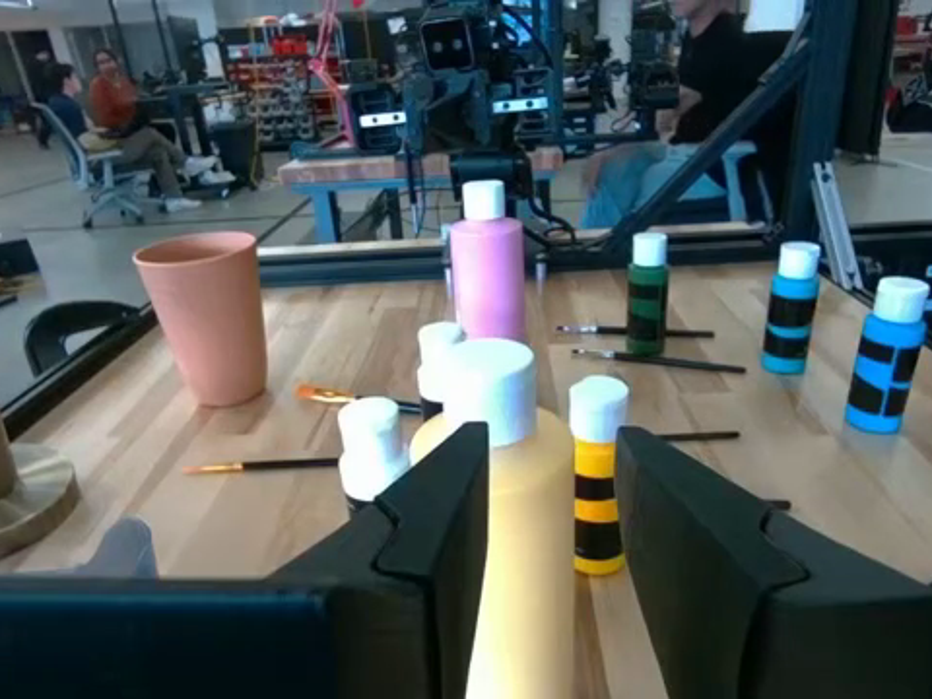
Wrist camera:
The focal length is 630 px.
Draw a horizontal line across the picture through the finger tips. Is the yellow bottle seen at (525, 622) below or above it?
Below.
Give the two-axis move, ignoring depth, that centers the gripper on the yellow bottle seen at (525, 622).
Left: 0.2 centimetres, down: 8.2 centimetres.
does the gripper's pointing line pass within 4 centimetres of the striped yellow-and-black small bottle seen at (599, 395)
No.
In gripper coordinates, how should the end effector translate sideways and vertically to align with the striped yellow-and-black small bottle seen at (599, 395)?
Right: 3.5 centimetres, down: 5.8 centimetres.
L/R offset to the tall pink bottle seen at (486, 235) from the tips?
Left: 1.8 centimetres.
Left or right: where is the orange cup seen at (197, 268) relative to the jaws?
Left.
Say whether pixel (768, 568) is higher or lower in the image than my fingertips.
Lower.
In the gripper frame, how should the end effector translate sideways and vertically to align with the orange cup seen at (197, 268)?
Left: 21.9 centimetres, down: 3.6 centimetres.
